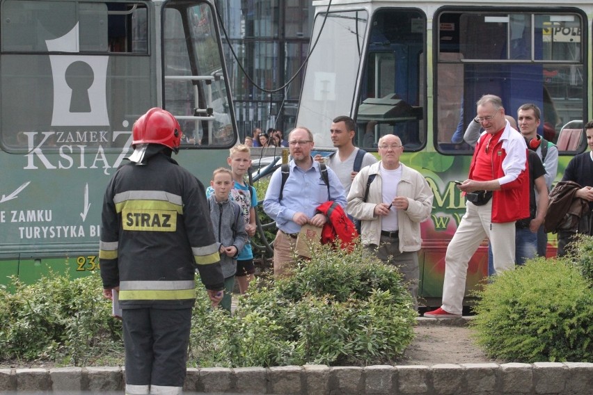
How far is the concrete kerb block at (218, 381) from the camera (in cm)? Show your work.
Endpoints: (199, 379), (232, 379)
Actual size ≈ 22.0 cm
Size in pixels = 232 - 199 = 33 px
Focal length ≈ 1890 px
Distance from the camera = focal length * actual size / size in pixels = 1890 * 22.0 / 33 = 1260.0 cm
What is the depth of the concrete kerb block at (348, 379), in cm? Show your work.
Endpoints: (329, 381), (363, 381)
Actual size ≈ 22.8 cm
Size in pixels = 363 - 329 = 34 px
Distance from the camera = focal length * actual size / size in pixels = 1890 * 22.8 / 34 = 1267.4 cm
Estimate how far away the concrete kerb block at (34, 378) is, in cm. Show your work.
Endpoints: (16, 380), (51, 380)
Actual size ≈ 23.1 cm
Size in pixels = 51 - 16 = 35 px
Distance from the camera = focal length * actual size / size in pixels = 1890 * 23.1 / 35 = 1247.4 cm
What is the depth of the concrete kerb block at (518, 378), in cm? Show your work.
Endpoints: (501, 378), (532, 378)
Actual size ≈ 21.2 cm
Size in pixels = 532 - 501 = 31 px
Distance from the camera = focal length * actual size / size in pixels = 1890 * 21.2 / 31 = 1292.5 cm
